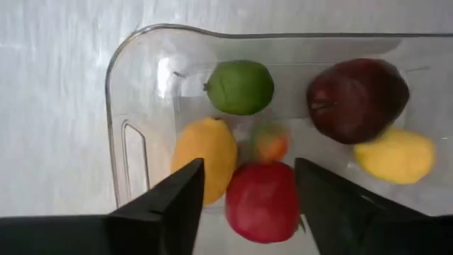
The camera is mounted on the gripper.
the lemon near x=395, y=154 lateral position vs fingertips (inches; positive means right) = 5.2
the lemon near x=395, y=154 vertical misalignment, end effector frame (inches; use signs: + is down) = 1.2
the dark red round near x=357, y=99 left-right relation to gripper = right
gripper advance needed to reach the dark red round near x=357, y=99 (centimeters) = 6.9
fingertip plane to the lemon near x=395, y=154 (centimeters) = 7.9
